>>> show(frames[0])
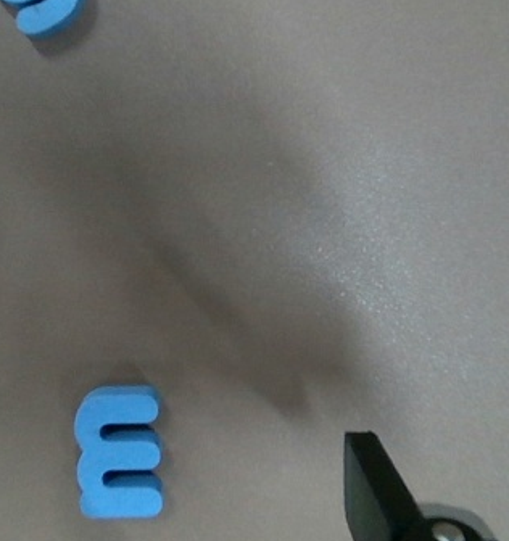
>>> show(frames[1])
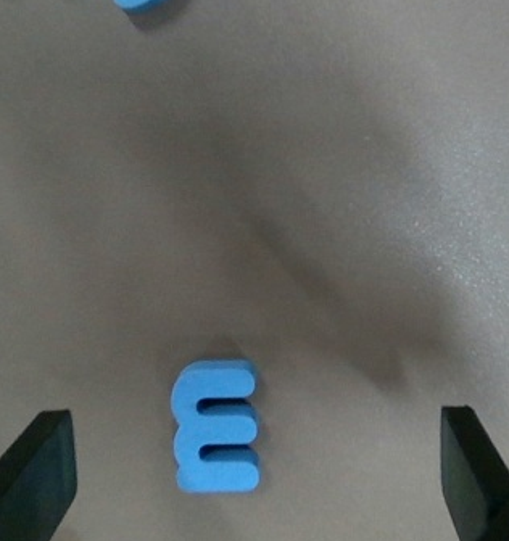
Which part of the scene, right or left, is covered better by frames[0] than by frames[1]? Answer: right
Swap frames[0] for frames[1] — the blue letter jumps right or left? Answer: right
